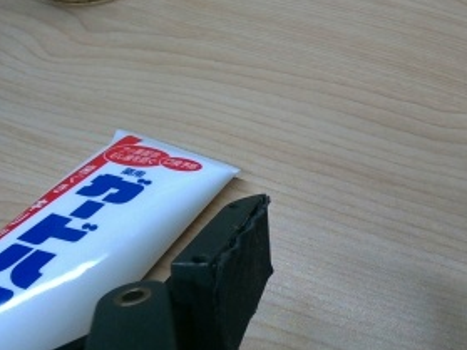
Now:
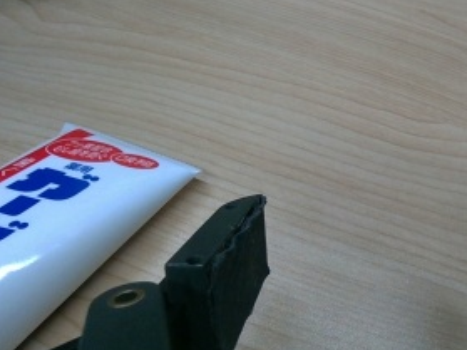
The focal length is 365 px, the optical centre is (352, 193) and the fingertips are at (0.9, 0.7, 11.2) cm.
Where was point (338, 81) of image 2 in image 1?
[365, 74]
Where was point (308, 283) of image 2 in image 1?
[343, 274]
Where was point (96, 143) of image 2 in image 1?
[145, 148]
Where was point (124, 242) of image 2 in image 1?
[176, 239]
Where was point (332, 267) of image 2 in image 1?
[364, 258]
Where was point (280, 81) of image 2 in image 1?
[308, 77]
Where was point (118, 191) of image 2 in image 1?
[167, 193]
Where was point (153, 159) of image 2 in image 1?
[196, 162]
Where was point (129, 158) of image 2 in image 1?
[176, 161]
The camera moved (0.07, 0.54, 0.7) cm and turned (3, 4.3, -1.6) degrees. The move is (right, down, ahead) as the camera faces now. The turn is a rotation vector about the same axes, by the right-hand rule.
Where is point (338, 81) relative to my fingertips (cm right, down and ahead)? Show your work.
Same point in image 1: (365, 74)
Lens distortion: small
Without the rotation = (365, 74) rotated by (-3, -4.3, 1.6) degrees = (341, 95)
Shift in y = 95 - 81 = 14 px
Pixels from centre = 95 - 193 = -98 px
Depth = (focal length * move down - pixels from centre * move ahead) / shift = (365 * 0.54 - (-98) * 0.7) / 14 = (197.1 - (-68.6)) / 14 = 265.7 / 14 = 19.0 cm
Right of the camera = (x - centre x) * depth / focal length = (338 - 352) * 19.0 / 365 = -0.7 cm
Down from the camera = (y - centre y) * depth / focal length = (81 - 193) * 19.0 / 365 = -5.8 cm
From the fingertips = (right, down, depth) - fingertips = (-0.7, -5.8, 19.0) - (0.9, 0.7, 11.2) = (-1.6, -6.5, 7.8) cm
If I closed now, would that point be between the fingertips? no
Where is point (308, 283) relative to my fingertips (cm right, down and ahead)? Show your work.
Same point in image 1: (343, 274)
Lens distortion: small
Without the rotation = (343, 274) rotated by (-3, -4.3, 1.6) degrees = (313, 294)
Shift in y = 294 - 283 = 11 px
Pixels from centre = 294 - 193 = 101 px
Depth = (focal length * move down - pixels from centre * move ahead) / shift = (365 * 0.54 - 101 * 0.7) / 11 = (197.1 - 70.7) / 11 = 126.4 / 11 = 11.5 cm
Right of the camera = (x - centre x) * depth / focal length = (308 - 352) * 11.5 / 365 = -1.4 cm
Down from the camera = (y - centre y) * depth / focal length = (283 - 193) * 11.5 / 365 = 2.8 cm
From the fingertips = (right, down, depth) - fingertips = (-1.4, 2.8, 11.5) - (0.9, 0.7, 11.2) = (-2.3, 2.1, 0.3) cm
If I closed now, would that point be between the fingertips? no
